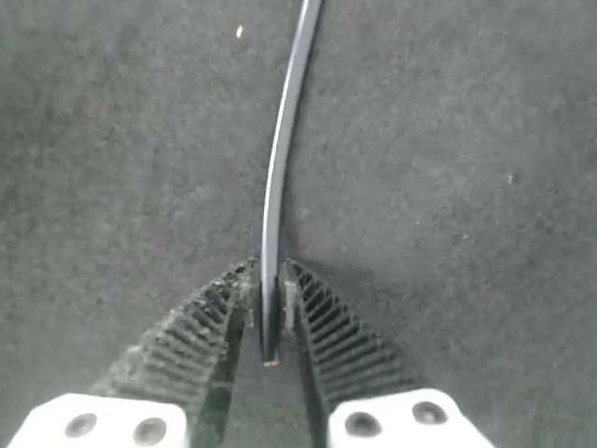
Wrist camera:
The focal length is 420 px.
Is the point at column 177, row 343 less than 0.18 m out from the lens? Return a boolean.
True
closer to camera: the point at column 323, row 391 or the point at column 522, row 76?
The point at column 323, row 391.
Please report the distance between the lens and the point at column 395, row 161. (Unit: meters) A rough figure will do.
Approximately 0.11 m.
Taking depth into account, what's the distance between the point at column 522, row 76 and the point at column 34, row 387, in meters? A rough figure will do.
Approximately 0.16 m.
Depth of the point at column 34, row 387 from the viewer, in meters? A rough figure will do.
Approximately 0.13 m.
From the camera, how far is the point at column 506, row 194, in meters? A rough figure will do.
Approximately 0.11 m.
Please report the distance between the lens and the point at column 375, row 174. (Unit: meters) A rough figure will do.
Approximately 0.11 m.
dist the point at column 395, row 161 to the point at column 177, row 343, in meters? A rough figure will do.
Approximately 0.07 m.
